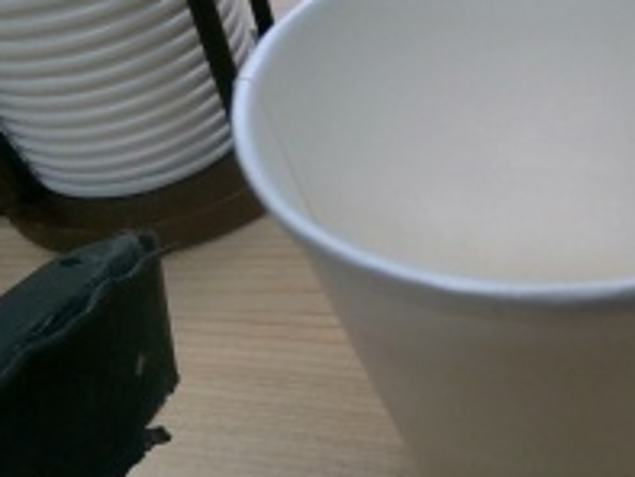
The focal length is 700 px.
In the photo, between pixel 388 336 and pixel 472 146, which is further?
pixel 472 146

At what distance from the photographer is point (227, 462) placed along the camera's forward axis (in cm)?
15.5

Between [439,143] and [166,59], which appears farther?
[166,59]

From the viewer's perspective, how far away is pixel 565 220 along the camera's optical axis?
126 mm

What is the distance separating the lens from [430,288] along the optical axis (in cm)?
6.1

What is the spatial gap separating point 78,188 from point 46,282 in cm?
13.9

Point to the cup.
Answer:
(565, 265)

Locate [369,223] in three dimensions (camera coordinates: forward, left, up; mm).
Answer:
(114, -9, 2)

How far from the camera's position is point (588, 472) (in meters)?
0.09

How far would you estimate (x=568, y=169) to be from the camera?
0.12m

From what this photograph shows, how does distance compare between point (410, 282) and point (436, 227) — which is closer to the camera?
point (410, 282)

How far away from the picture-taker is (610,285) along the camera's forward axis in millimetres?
57

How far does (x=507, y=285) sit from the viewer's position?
59 millimetres

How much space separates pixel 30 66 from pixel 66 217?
1.77 inches

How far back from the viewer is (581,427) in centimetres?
7.7

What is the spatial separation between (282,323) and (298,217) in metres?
0.11

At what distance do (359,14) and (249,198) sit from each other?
0.10 metres

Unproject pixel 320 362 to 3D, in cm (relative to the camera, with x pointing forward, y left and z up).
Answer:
(16.8, -0.2, -2.9)
